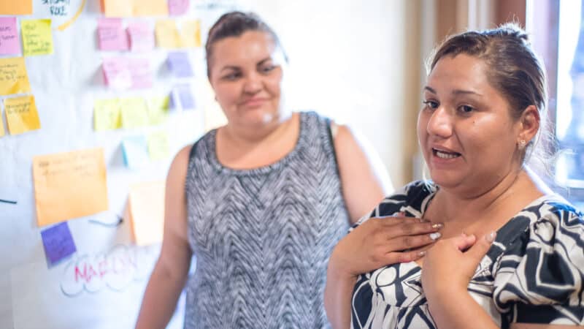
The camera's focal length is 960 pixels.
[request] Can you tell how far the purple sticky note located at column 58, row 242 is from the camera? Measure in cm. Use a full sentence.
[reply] The purple sticky note located at column 58, row 242 appears at a camera distance of 209.5 centimetres.
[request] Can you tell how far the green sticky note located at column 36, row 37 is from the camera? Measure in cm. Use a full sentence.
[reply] The green sticky note located at column 36, row 37 appears at a camera distance of 204.3 centimetres.
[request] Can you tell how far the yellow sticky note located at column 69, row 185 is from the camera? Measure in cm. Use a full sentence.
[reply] The yellow sticky note located at column 69, row 185 appears at a camera distance of 211.1 centimetres.
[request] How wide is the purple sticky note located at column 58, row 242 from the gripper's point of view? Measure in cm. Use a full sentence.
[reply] The purple sticky note located at column 58, row 242 has a width of 8.2 centimetres.
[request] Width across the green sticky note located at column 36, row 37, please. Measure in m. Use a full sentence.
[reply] From the image, the width of the green sticky note located at column 36, row 37 is estimated at 0.075 metres.
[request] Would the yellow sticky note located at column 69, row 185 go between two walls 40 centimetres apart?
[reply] yes
